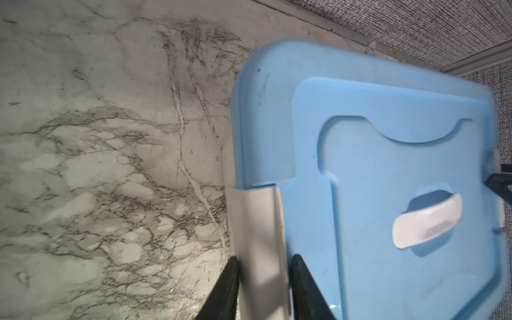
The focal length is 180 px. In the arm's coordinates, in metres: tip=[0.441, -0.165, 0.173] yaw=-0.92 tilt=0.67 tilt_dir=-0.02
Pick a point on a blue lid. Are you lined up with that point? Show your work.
Blue lid: pixel (370, 137)
Spot straight below the gripper: (261, 267)
Offset right in the picture ~ 0.078 m
Offset up in the picture ~ 0.069 m
Picture right, in the arm's axes = (cos(yaw), sin(yaw)) = (cos(-0.92), sin(-0.92)) = (0.606, -0.796)
Picture up, in the arm's axes = (-sin(yaw), cos(yaw)) = (0.796, 0.606)
Move = offset right * picture right + offset up * picture up = 0.078 * (0.606, -0.796) + 0.069 * (0.796, 0.606) = (0.102, -0.020) m
Goal = tip + move = (0.441, -0.165) + (0.102, -0.020) = (0.543, -0.185) m
Distance to move = sqrt(0.102**2 + (-0.020)**2) = 0.104 m
Lined up (within 0.02 m)? 0.104 >= 0.02, so no
